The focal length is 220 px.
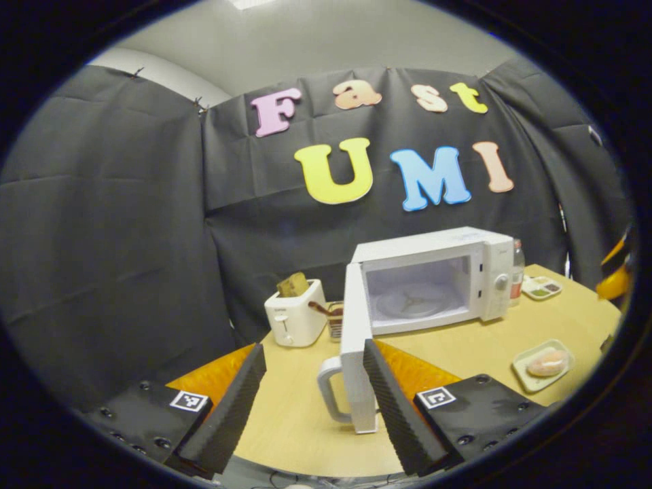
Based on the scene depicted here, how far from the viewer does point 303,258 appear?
95.8 cm

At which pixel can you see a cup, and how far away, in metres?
(336, 320), 0.606 metres

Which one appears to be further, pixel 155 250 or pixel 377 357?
pixel 155 250

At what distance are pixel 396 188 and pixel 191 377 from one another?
1015 millimetres

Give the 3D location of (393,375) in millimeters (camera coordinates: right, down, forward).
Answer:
(37, 77, 91)

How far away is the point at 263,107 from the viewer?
0.98 m

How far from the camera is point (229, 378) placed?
0.09 m

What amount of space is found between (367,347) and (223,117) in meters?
1.44

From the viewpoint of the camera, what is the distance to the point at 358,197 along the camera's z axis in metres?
0.94

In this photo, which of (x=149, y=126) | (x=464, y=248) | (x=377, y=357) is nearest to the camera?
(x=377, y=357)

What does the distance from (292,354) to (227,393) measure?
0.57m

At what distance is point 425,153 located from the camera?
2.961ft

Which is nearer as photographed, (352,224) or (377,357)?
(377,357)

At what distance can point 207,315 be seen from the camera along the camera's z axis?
2.654 feet

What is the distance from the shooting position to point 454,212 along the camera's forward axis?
35.88 inches

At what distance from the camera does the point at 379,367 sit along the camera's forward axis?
101mm

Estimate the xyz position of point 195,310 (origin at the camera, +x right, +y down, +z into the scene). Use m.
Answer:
(-0.548, 0.321, 0.763)

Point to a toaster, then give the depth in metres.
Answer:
[296,314], 0.571 metres

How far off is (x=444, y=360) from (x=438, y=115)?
1.25 m
